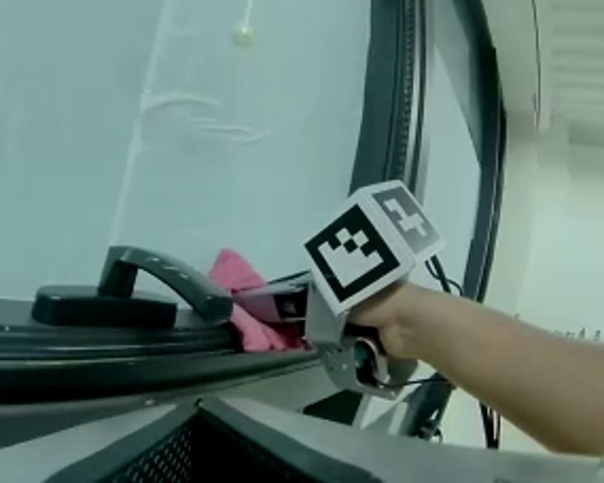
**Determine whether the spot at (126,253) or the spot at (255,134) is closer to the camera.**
The spot at (126,253)

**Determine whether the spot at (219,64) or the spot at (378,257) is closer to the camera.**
The spot at (378,257)

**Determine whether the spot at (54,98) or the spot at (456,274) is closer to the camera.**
The spot at (54,98)

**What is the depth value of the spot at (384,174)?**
20.9 in

